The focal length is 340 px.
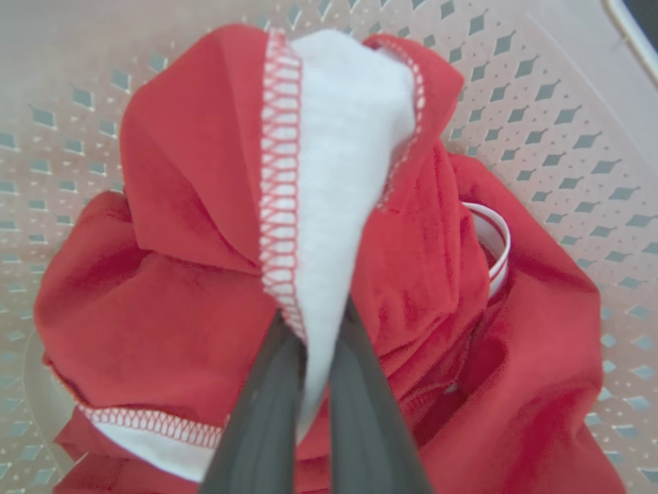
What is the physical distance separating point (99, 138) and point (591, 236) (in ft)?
0.719

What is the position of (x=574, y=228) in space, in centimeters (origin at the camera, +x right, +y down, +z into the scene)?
(11.7, -0.9, 16.2)

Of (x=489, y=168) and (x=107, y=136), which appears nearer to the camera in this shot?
(x=107, y=136)

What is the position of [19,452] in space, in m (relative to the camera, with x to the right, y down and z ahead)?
(-0.135, 0.090, 0.128)

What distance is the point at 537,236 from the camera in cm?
17.0

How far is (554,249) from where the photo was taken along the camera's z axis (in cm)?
16.7

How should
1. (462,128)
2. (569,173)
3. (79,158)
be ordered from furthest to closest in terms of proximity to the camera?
(462,128)
(569,173)
(79,158)

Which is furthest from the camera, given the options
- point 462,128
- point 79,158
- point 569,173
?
point 462,128

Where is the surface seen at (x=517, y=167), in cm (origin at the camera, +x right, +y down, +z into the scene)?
(9.4, -4.0, 17.0)

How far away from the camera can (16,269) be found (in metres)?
0.138

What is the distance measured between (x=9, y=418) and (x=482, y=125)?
264mm

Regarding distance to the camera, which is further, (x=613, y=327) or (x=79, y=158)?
(x=613, y=327)

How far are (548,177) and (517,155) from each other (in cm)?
1.8

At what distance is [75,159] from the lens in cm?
12.8

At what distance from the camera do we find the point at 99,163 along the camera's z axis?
0.447 ft

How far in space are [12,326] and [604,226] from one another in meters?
0.279

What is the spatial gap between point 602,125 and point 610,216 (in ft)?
0.131

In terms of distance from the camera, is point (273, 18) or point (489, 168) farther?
point (489, 168)

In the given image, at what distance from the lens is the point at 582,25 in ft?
0.396

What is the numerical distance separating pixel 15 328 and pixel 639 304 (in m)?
0.287

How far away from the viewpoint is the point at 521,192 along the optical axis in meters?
0.175

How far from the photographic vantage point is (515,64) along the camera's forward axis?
14.5 cm

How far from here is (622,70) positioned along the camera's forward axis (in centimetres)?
11.9
